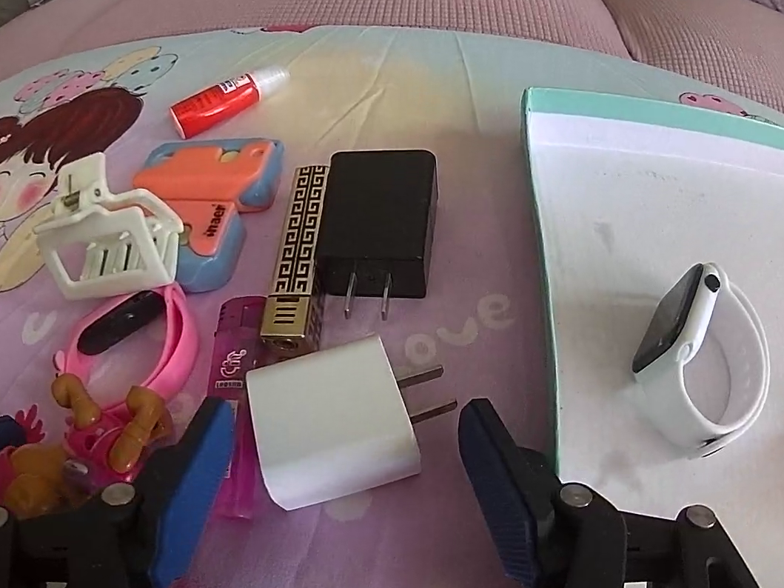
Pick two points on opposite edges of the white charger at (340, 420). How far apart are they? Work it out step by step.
Actual size ≈ 4.1 cm
Edges: (256, 445), (404, 402)
Size in pixels = √((404 − 256)² + (445 − 402)²) = 154 px
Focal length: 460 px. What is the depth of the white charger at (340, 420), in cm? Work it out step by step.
Depth = focal length × actual size ÷ size in pixels = 460 × 4.1 ÷ 154 = 12.2 cm
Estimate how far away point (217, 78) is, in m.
0.287
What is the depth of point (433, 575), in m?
0.107
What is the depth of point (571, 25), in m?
0.327
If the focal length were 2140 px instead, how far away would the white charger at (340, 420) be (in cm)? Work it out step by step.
Depth = focal length × actual size ÷ size in pixels = 2140 × 4.1 ÷ 154 = 57.0 cm
